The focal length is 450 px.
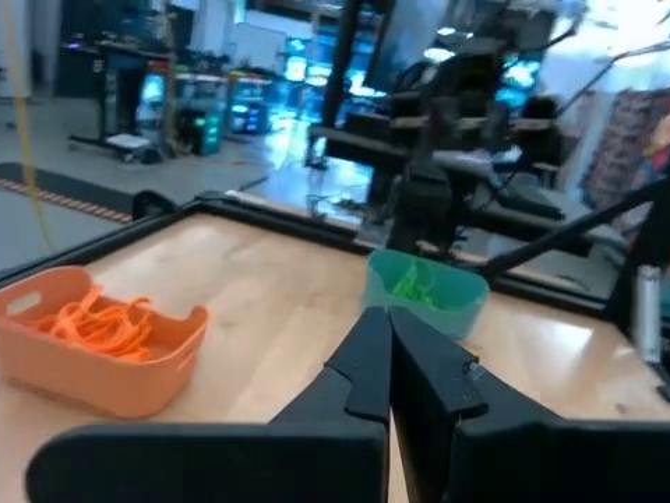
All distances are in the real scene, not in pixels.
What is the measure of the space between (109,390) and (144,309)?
0.319 ft

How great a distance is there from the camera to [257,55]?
461.2 cm

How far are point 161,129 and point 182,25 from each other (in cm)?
106.2

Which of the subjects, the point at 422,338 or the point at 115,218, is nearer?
the point at 422,338

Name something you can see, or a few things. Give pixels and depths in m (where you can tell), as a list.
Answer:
- orange basket (102,370): 0.315 m
- green basket (452,302)

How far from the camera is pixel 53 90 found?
488.4 centimetres

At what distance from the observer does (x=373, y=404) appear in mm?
62

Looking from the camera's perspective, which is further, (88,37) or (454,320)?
(88,37)

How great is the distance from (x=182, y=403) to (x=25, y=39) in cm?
571.3

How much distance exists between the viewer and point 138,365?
30.8 cm

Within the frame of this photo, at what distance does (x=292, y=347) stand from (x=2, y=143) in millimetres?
4212

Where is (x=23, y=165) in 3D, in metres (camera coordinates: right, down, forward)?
(-2.251, -0.619, 3.278)

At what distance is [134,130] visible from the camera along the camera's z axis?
4.355 m

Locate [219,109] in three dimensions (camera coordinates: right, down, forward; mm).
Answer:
(-1163, -1431, 4594)

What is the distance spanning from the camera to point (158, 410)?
1.128ft

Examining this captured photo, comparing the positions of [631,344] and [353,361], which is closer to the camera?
[353,361]

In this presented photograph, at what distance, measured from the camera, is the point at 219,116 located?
181.49 inches

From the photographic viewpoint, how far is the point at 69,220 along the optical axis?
102.27 inches
